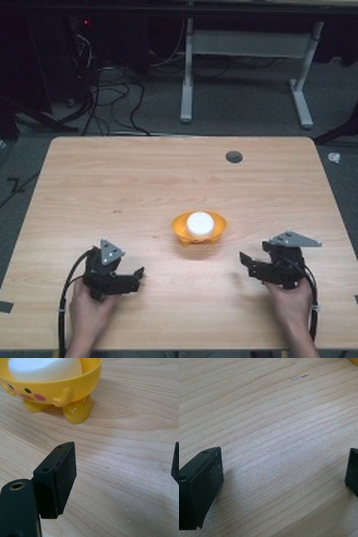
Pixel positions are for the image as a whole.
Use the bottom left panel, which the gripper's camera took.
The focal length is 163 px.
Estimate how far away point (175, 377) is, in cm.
19.7
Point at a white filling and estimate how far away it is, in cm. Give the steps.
Pixel: (44, 367)
Edges: (9, 369), (81, 369)
Apparent span = 81 - 9 = 72 px
Real span: about 6.2 cm
Depth = focal length * real span / apparent span = 163 * 6.2 / 72 = 14.0 cm
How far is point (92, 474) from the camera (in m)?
0.141
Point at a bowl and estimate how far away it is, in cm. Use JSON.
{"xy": [48, 389], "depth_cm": 13.3}
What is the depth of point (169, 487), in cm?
12.6
